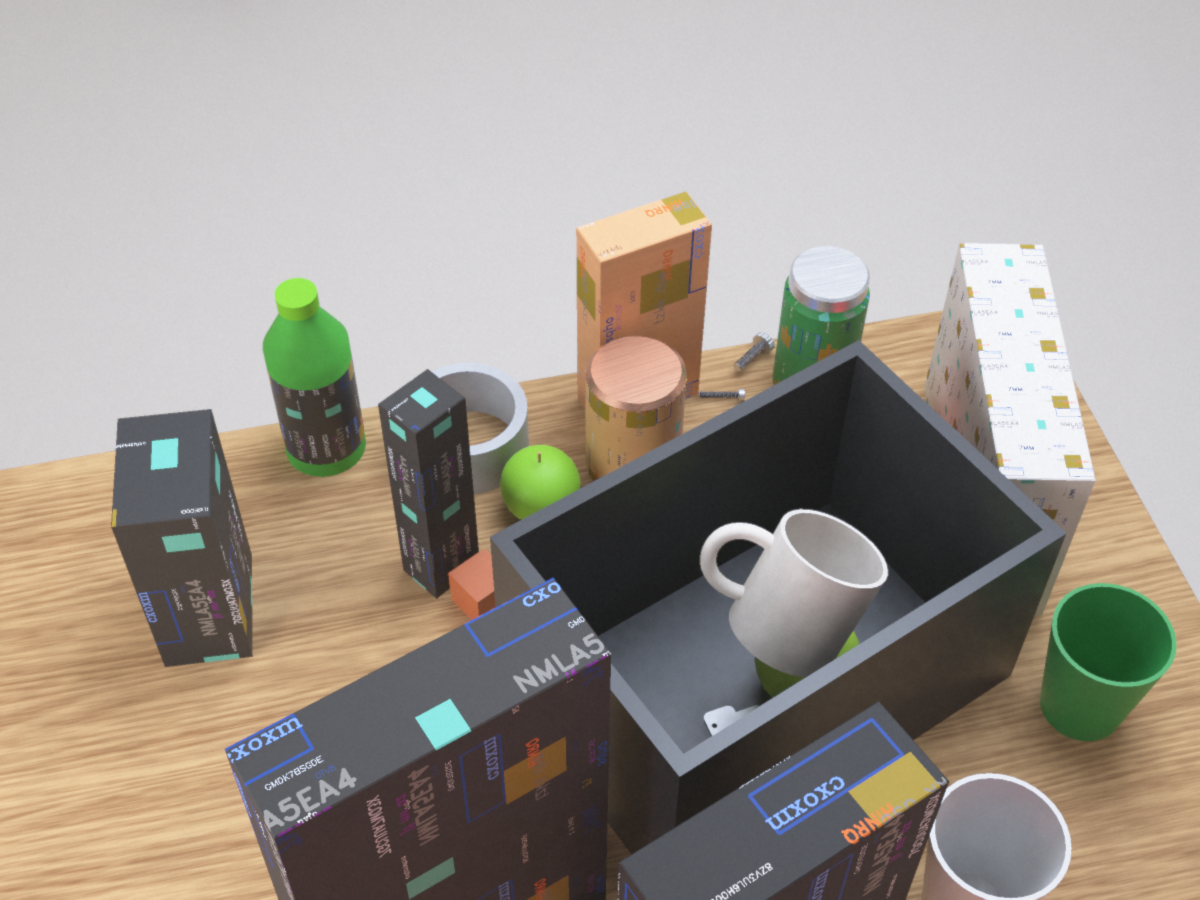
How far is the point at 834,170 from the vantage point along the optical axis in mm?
2482

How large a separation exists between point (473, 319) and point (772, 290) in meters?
0.43

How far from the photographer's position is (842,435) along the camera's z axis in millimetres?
1163

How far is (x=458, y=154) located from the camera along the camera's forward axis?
250.0 centimetres

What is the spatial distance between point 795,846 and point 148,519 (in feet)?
1.50

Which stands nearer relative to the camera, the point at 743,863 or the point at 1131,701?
the point at 743,863

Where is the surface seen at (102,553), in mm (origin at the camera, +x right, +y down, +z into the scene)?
(-371, 77, 1196)

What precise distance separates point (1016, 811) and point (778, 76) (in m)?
1.85

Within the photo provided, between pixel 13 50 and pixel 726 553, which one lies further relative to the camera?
pixel 13 50

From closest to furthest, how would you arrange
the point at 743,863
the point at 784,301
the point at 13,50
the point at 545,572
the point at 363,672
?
the point at 743,863 < the point at 545,572 < the point at 363,672 < the point at 784,301 < the point at 13,50

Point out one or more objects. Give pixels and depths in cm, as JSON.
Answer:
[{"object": "jar", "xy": [820, 308], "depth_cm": 119.9}, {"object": "bolt", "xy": [724, 394], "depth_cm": 129.2}]

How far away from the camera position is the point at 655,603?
1.17 metres

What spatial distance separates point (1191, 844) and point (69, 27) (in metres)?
2.30

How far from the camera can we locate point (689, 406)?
1291mm

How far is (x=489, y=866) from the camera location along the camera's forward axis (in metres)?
0.89

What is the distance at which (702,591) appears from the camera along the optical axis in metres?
1.17

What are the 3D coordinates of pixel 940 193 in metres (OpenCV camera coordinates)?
(0.521, -0.392, 2.450)

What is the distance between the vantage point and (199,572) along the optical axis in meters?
1.05
